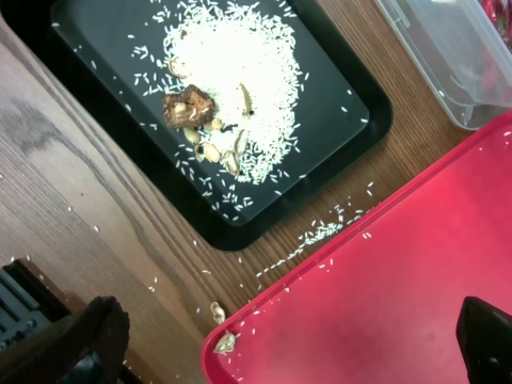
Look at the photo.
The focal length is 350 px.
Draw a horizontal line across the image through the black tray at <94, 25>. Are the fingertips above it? No.
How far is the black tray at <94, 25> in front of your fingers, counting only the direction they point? Something like 0.254 metres.
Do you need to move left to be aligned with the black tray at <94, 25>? yes
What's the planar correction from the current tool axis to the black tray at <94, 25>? Move the gripper 0.169 metres left and 0.072 metres up.
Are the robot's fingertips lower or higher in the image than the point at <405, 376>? In the image, the robot's fingertips appear higher than the point at <405, 376>.
